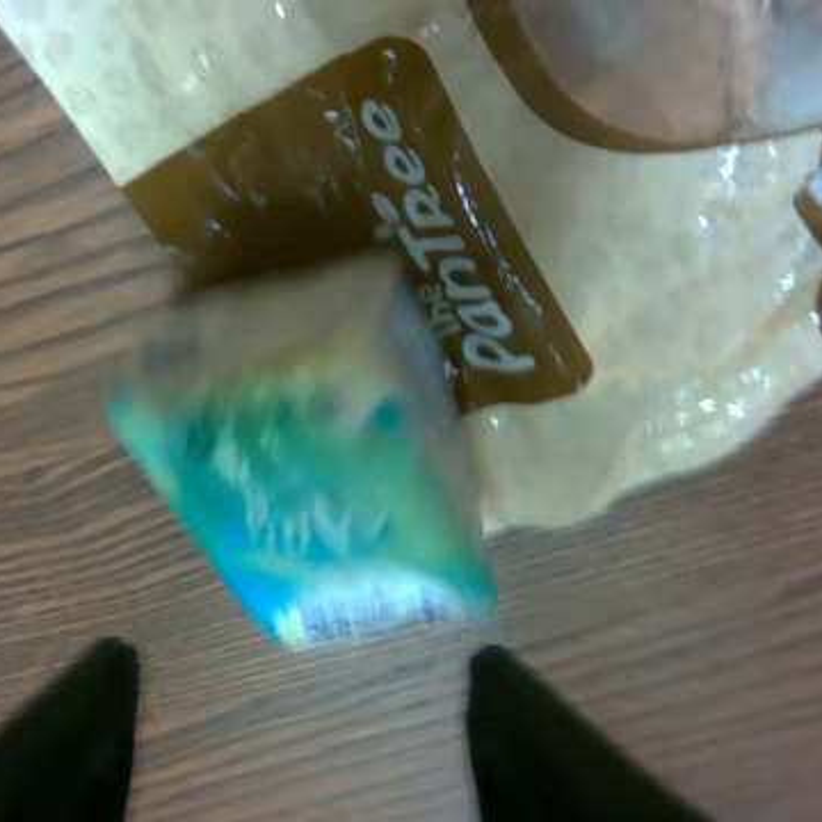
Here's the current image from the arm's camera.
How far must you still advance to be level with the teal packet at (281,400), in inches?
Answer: 1.2
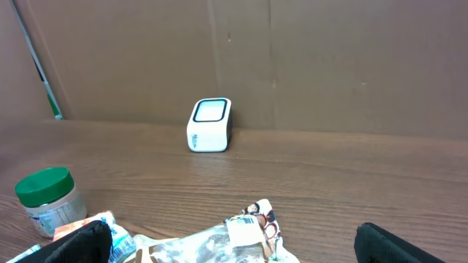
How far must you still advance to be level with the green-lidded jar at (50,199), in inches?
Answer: 8.1
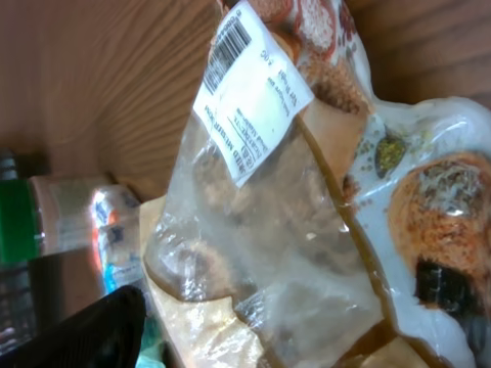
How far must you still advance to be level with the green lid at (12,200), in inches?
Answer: 6.2
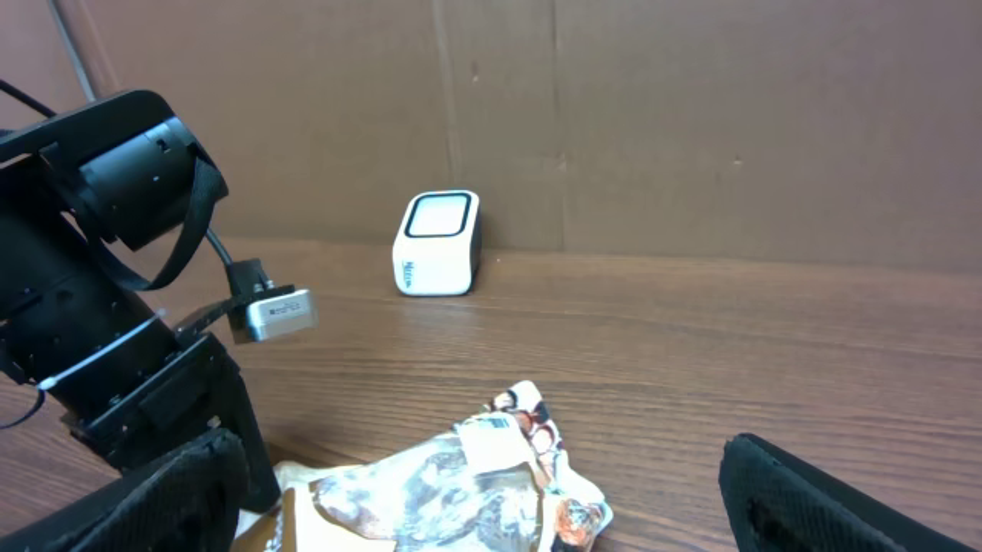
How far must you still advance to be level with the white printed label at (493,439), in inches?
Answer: 6.7
